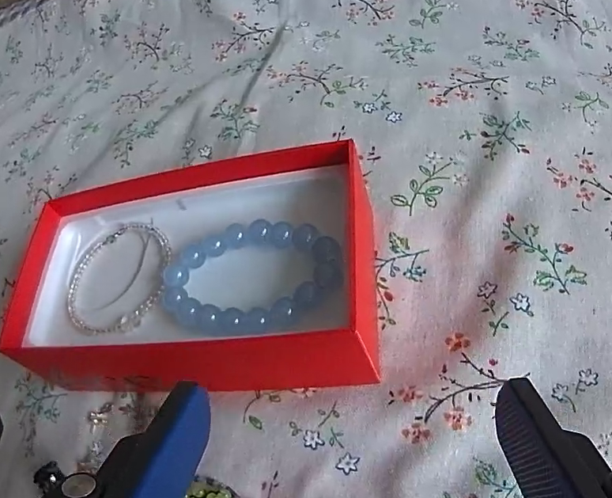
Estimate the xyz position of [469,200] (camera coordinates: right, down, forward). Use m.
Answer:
(0.085, -0.026, 0.246)

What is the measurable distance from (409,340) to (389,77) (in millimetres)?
186

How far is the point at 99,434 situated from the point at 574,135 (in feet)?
1.031

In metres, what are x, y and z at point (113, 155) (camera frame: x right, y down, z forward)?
(-0.140, -0.067, 0.329)

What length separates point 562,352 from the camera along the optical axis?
19.1 cm

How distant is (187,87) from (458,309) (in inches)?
11.31

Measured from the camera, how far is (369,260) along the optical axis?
0.211 meters

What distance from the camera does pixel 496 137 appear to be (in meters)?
0.262

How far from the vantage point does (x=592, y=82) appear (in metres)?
0.274

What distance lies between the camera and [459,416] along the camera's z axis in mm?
185

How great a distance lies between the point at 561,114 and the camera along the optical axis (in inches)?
10.18

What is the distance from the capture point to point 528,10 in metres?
0.336

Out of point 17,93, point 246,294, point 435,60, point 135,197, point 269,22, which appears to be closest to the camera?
point 246,294

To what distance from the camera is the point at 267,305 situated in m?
0.195

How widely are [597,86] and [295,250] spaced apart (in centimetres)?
23.3

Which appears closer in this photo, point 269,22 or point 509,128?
point 509,128

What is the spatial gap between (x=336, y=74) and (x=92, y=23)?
323 mm

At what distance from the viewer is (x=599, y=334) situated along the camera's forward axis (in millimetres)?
190

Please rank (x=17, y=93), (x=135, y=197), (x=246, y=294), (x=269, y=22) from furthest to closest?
1. (x=17, y=93)
2. (x=269, y=22)
3. (x=135, y=197)
4. (x=246, y=294)

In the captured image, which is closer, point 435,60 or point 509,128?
point 509,128

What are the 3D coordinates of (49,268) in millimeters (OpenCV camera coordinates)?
(-141, 10, 242)

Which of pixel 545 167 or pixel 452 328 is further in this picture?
pixel 545 167

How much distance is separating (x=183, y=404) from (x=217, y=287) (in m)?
0.108
